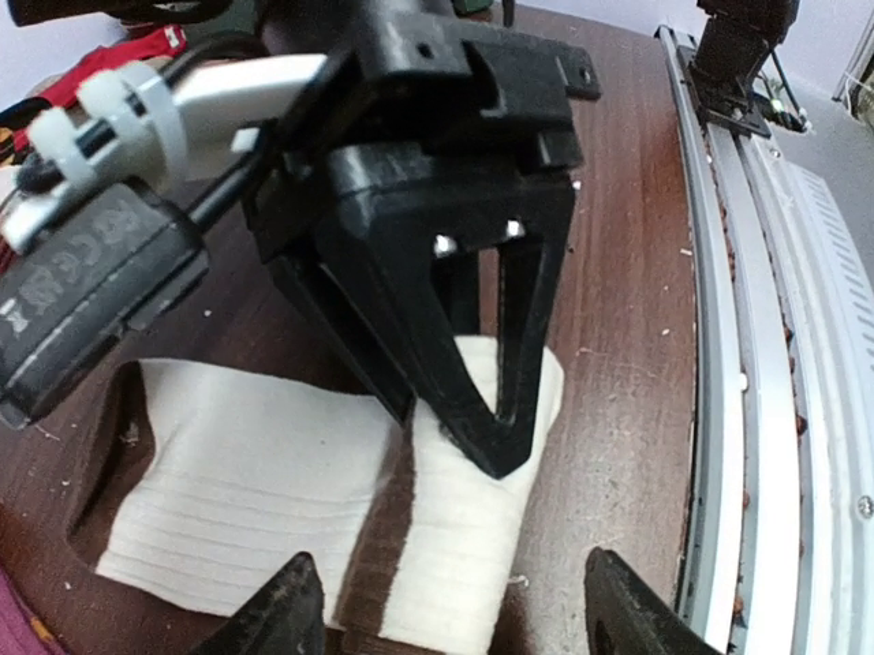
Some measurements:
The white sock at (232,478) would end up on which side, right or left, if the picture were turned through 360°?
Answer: left
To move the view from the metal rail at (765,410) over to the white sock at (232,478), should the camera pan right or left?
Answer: left
